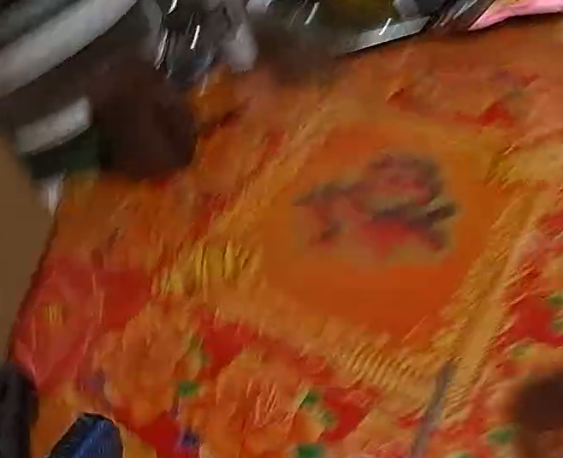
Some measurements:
From where the camera sits, does pixel (431, 136) lie nearer than pixel (340, 289)? Return a boolean.
false
Depth to pixel (482, 324), please.
31 cm
Say which is more distant from the camera: pixel (202, 93) or pixel (358, 170).
pixel (202, 93)
